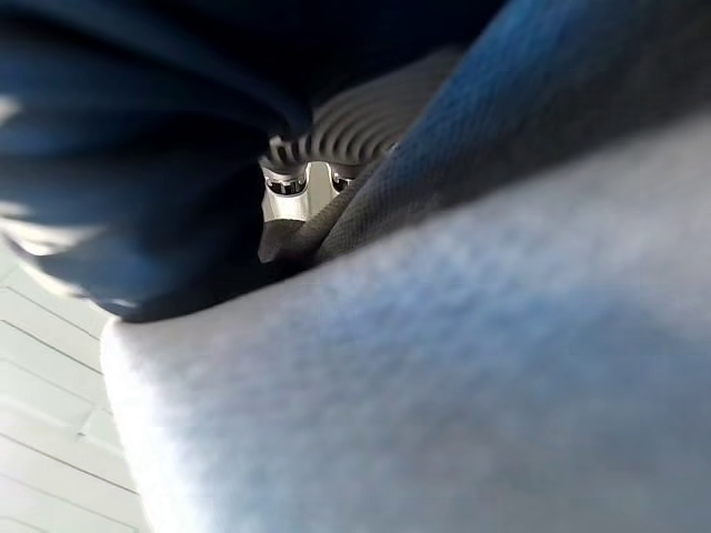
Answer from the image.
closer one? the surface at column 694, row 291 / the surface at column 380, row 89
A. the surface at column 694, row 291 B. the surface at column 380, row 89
A
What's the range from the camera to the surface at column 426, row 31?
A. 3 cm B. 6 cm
B
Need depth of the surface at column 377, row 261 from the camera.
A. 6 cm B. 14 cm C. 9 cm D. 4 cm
A
